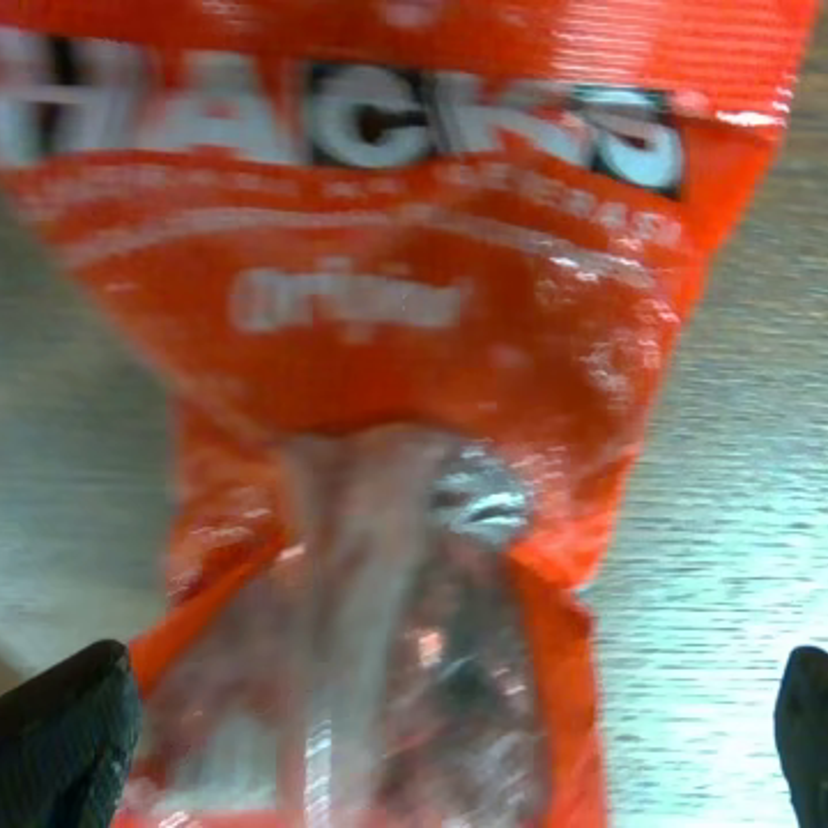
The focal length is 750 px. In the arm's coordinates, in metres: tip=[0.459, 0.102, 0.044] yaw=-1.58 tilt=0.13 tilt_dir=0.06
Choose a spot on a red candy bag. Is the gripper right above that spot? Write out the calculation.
Red candy bag: pixel (385, 203)
Going straight down, the gripper lands at: (453, 639)
Gap right in the picture ≈ -0.011 m
Gap up in the picture ≈ 0.058 m
Picture right, in the arm's axes = (cos(yaw), sin(yaw)) = (cos(-1.58), sin(-1.58)) = (-0.009, -1.000)
Picture up, in the arm's axes = (-sin(yaw), cos(yaw)) = (1.000, -0.009)
Move = gap right × picture right + gap up × picture up = -0.011 × (-0.009, -1.000) + 0.058 × (1.000, -0.009) = (0.058, 0.010) m
Goal = tip + move = (0.459, 0.102) + (0.058, 0.010) = (0.517, 0.112) m
Length of the move = √(0.058² + 0.010²) = 0.059 m
Lined up (within 0.02 m)? 0.059 ≥ 0.02, so no
